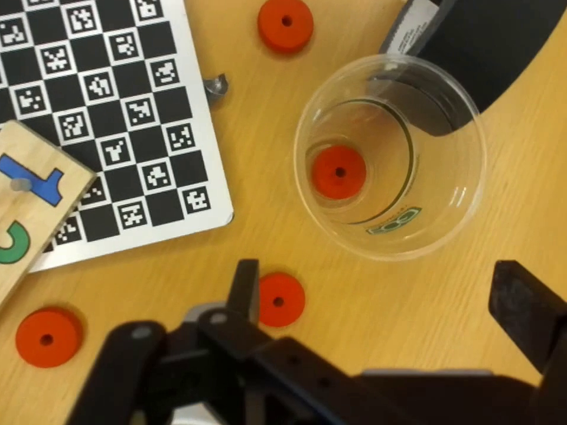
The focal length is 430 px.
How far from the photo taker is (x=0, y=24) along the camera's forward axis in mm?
259

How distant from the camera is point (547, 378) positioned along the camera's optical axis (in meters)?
0.084

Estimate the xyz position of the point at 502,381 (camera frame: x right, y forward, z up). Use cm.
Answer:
(4.8, 9.3, -3.7)

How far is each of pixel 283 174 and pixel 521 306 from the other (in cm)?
18.8

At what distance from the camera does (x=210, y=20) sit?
0.289 m

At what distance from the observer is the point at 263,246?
0.977 feet

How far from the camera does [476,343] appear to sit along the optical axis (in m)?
0.324

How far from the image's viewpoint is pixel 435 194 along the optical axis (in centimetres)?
22.8

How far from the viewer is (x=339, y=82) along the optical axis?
0.194 meters

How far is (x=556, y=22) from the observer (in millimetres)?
196

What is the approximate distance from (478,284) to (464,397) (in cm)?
26.0

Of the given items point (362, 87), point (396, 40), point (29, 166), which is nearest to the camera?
point (362, 87)

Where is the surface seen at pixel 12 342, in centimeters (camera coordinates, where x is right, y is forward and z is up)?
(-16.9, 27.6, -8.2)

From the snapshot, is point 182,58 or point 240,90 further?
point 240,90

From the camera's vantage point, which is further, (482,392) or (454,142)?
(454,142)

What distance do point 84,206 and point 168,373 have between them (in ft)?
0.620

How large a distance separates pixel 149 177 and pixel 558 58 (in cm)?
31.4
